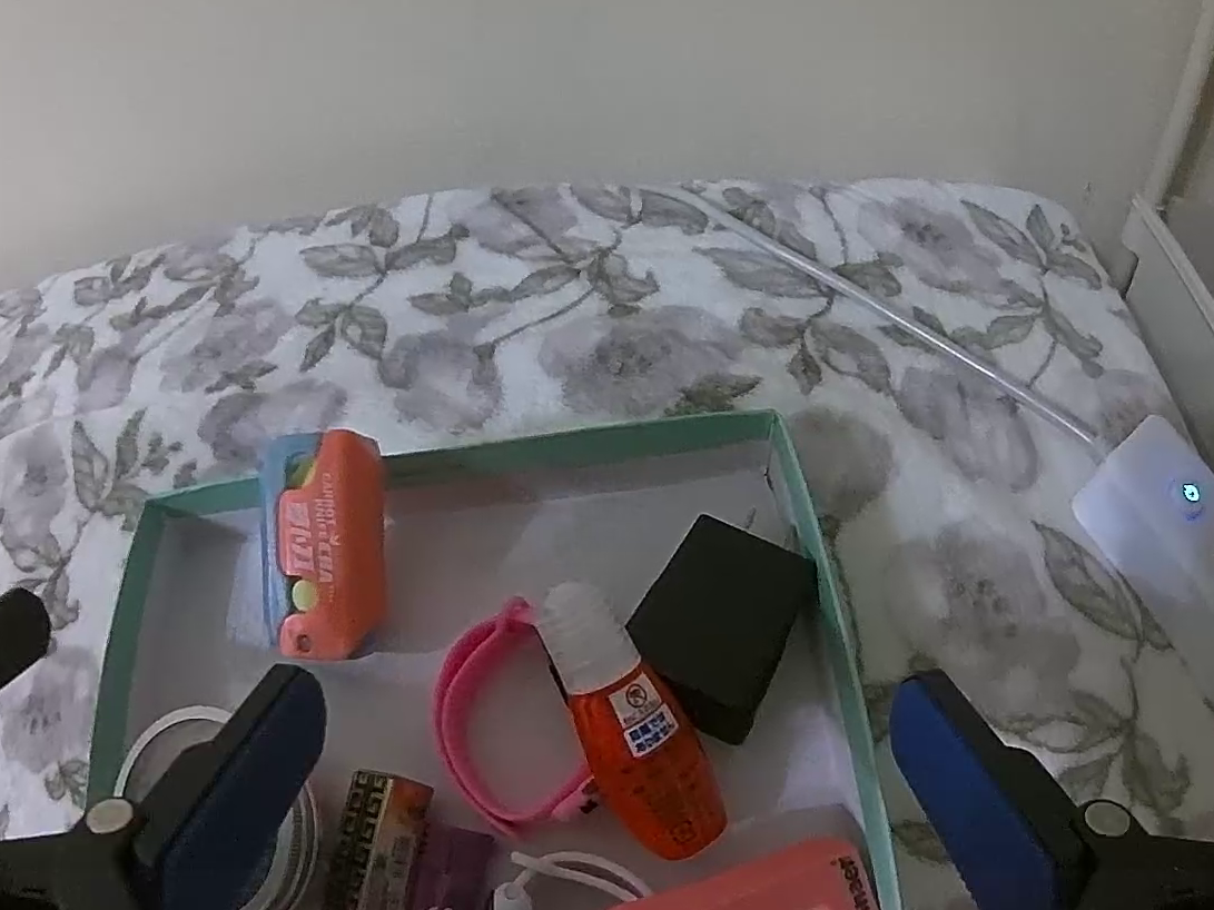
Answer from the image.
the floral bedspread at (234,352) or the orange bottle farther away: floral bedspread
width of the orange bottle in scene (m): 0.024
